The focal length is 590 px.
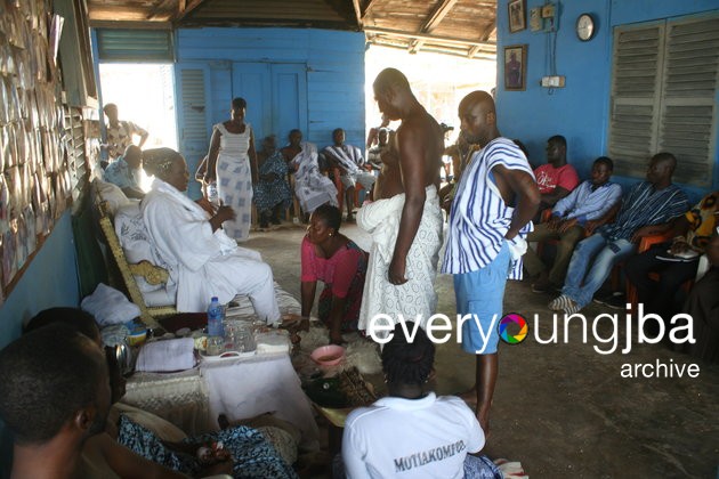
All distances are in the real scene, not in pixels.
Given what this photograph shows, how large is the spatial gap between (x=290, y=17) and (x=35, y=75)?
22.6 ft

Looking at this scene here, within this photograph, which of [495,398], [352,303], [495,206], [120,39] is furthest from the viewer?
[120,39]

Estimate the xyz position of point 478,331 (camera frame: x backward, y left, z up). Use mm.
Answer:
(-2781, -559, -430)

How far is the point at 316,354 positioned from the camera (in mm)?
3373

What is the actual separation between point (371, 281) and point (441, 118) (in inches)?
514

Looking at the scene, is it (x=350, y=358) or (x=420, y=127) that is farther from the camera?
(x=350, y=358)

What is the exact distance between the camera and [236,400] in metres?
2.87

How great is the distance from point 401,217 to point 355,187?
605 cm

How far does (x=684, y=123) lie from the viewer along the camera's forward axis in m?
4.61

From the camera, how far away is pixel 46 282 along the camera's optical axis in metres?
2.46

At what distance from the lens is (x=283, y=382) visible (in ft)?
9.57

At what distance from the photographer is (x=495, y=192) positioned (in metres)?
2.71

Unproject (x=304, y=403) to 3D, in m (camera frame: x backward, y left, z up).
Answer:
(-2.91, 0.27, -0.80)

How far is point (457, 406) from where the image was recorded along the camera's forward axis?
6.11 feet

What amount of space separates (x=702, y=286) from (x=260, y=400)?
279cm

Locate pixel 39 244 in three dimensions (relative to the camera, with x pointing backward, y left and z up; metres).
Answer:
(-2.33, 1.26, -0.02)

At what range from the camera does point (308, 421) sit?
2912 millimetres

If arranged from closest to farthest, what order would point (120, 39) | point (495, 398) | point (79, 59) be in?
1. point (495, 398)
2. point (79, 59)
3. point (120, 39)

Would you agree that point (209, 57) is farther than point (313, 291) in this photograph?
Yes

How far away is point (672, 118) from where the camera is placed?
4723 mm

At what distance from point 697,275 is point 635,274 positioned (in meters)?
0.46

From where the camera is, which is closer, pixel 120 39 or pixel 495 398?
pixel 495 398

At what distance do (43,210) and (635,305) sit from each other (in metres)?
4.05
